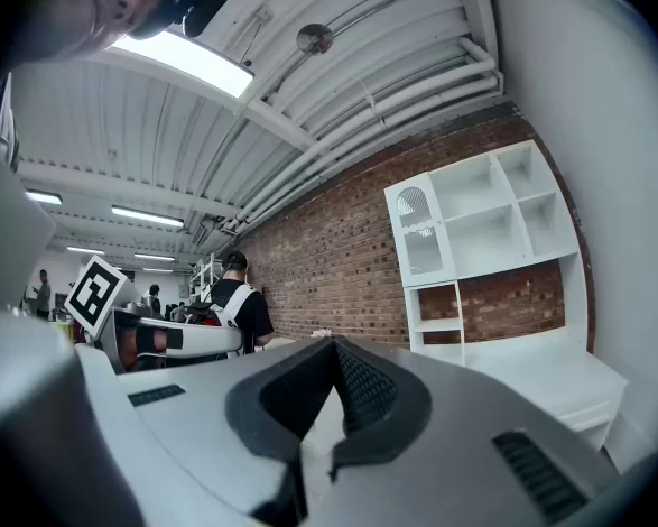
Let me know the depth of the surface at (379,123). ~105 centimeters
So how far away from us is the surface at (459,343) in this picture? ~84 centimeters
depth from camera for the surface at (354,173) ~154 centimeters
Is it the surface at (404,271) or the surface at (370,271) that's closer to the camera? the surface at (404,271)
How far does the camera sit from the surface at (353,141)? ~123 centimeters
Does the surface at (247,178) sit beyond the 130 centimeters mark from the camera? Return a boolean. true
